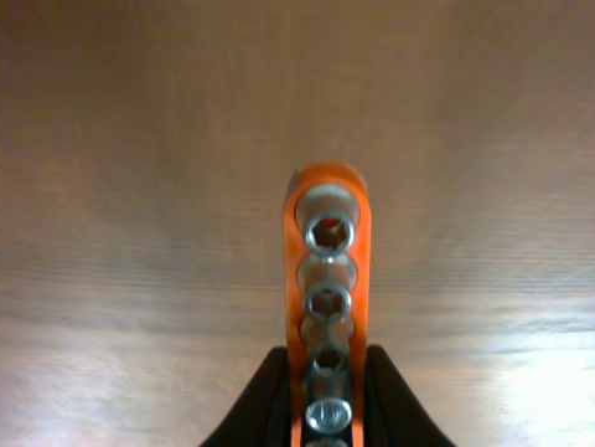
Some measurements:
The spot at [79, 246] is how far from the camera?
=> 169 millimetres
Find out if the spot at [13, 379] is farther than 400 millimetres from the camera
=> no
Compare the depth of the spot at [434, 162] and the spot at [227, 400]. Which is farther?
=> the spot at [227, 400]
